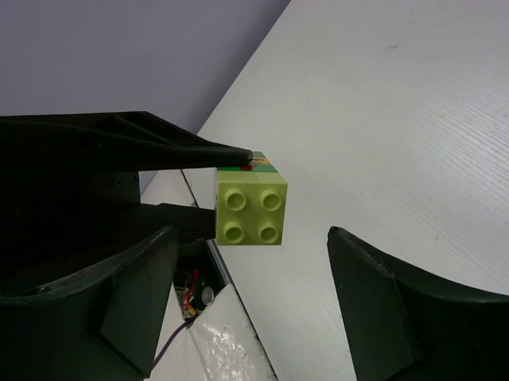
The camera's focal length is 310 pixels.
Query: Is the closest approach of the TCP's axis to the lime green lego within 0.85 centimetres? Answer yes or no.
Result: no
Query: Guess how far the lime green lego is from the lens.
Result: The camera is separated from the lime green lego by 13.8 centimetres.
